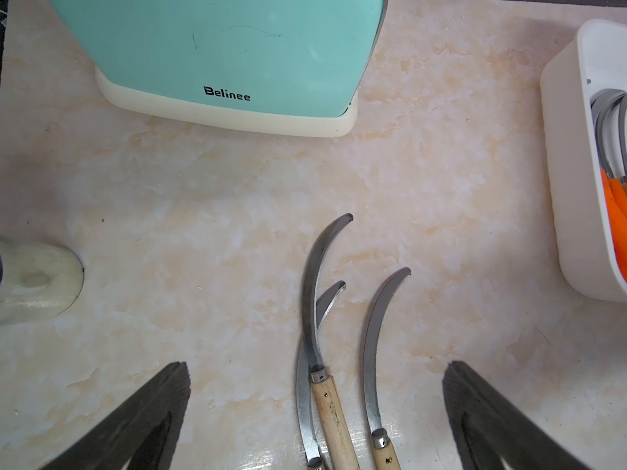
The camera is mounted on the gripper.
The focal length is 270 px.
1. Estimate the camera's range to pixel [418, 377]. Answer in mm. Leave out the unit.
303
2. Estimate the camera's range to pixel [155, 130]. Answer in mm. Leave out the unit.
300
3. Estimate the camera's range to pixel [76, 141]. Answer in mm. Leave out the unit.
284
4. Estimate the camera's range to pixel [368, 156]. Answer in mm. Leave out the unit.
340
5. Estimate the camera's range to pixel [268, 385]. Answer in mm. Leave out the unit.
277
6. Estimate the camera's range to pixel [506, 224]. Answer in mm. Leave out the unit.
357
